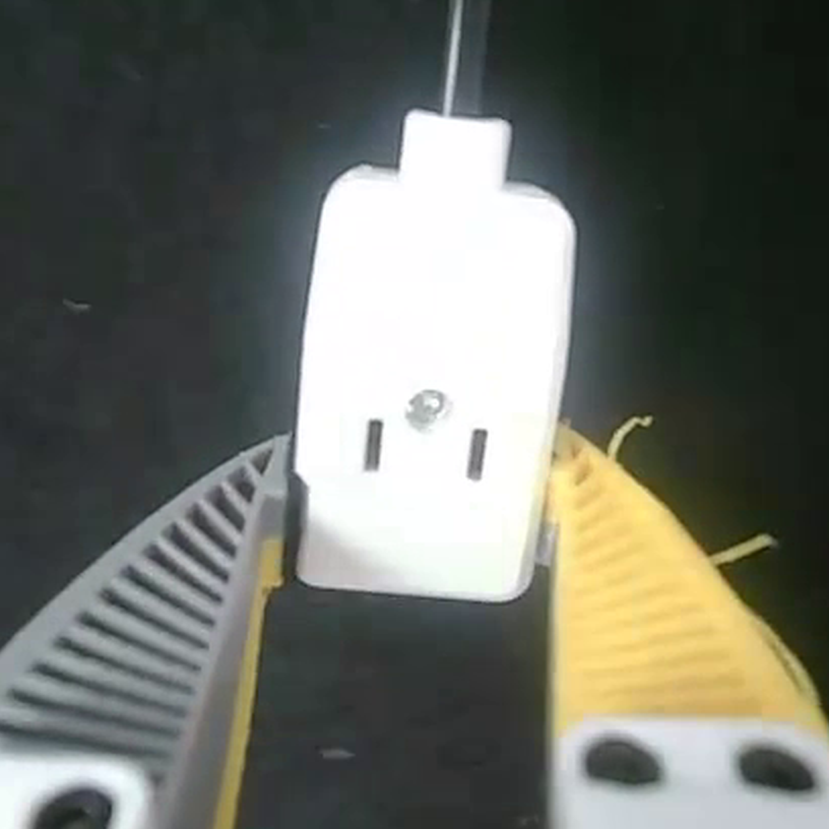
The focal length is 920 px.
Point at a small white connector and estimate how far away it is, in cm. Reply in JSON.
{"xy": [439, 311], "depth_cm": 11.3}
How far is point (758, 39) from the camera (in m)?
0.141
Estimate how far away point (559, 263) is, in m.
0.112
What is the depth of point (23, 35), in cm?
14.1
